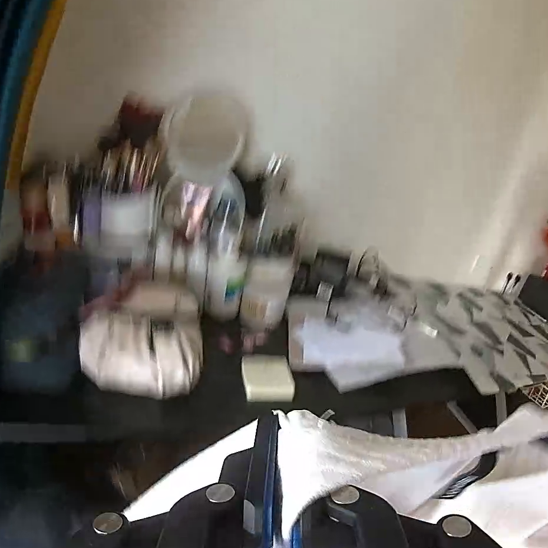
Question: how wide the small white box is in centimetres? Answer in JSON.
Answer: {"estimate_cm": 8.4}

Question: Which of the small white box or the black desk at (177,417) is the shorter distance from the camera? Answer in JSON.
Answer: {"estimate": "black desk"}

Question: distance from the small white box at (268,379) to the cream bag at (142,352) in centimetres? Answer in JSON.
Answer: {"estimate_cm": 21.0}

